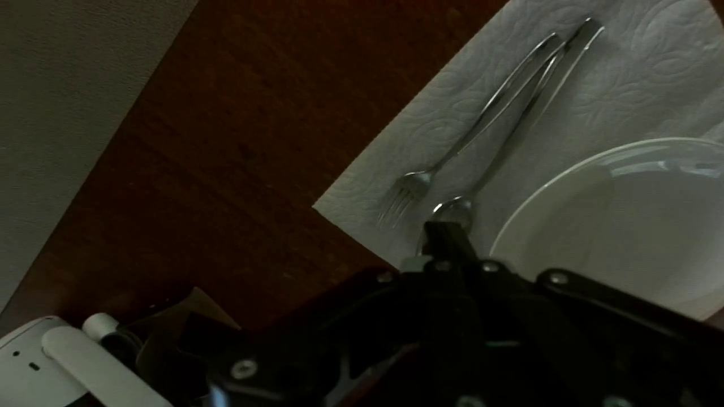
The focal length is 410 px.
[request] Checking: how far is the spoon near 454,207 from my camera right now? Roughly is fine. Tell me briefly.
[reply] 33 cm from the camera.
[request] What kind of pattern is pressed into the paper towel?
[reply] Embossed swirling, floral-like shapes
[request] Quick check: how far is the spoon near 454,207 from the fork near 414,182? Roughly is fine. Tell me briefly.
[reply] About 4 cm, straight-line.
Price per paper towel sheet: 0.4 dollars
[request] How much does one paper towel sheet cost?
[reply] 0.4 dollars
[request] Find the distance between the fork near 414,182 and the camera. Roughly is fine. Answer in a sentence.
[reply] It's roughly 32 cm from the lens.
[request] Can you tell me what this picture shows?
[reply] A dark gripper reaches over a brown table where a fork, a spoon and a pale round dish rest on a white paper towel.
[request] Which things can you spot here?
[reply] I can spot a fork, a spoon, a pale round dish, a paper towel, a brown wooden surface, a white device and dark gripper parts.
